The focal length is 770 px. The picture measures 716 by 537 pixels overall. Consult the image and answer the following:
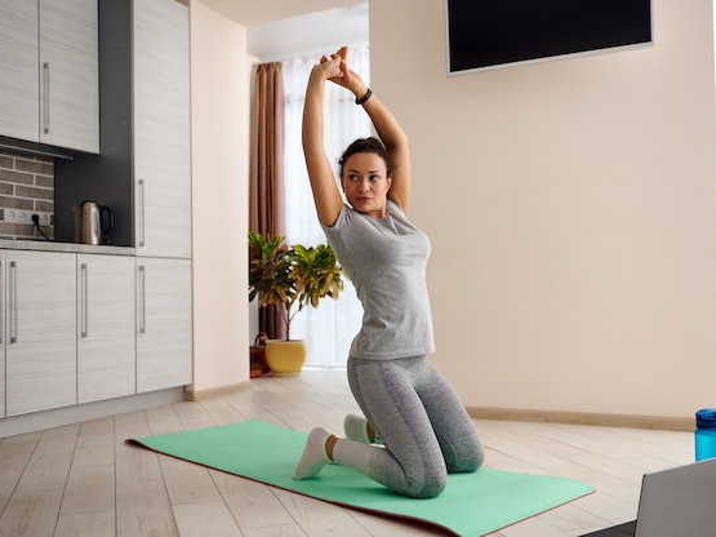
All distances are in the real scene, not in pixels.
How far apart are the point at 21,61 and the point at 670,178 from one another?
9.83 ft

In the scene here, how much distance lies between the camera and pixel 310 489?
7.66ft

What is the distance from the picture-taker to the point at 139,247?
3976 mm

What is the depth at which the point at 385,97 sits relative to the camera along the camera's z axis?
392 centimetres

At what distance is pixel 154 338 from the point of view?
4026 millimetres

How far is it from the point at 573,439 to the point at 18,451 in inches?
86.8

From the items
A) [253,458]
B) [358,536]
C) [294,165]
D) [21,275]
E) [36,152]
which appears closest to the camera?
[358,536]

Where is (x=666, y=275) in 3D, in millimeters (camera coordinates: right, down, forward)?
(1340, 31, 3316)

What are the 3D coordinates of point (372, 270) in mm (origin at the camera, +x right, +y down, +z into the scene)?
(43, 6, 2310)

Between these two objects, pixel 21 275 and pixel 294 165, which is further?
pixel 294 165

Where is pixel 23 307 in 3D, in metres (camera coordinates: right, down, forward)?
(-1.43, 0.17, 3.30)

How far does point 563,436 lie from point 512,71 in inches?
67.0

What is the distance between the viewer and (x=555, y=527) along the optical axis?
195cm

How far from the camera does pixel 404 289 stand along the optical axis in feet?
7.60

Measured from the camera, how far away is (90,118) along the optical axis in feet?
13.2

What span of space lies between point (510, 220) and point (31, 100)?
7.66 feet

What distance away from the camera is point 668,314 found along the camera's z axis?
3.31 metres

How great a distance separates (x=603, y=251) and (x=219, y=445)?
6.12 feet

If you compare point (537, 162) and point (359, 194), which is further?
point (537, 162)

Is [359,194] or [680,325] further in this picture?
[680,325]

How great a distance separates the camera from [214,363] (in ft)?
14.8

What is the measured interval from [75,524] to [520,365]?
85.7 inches

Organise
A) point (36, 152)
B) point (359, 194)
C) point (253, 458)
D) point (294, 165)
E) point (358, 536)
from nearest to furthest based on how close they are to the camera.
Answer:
point (358, 536), point (359, 194), point (253, 458), point (36, 152), point (294, 165)
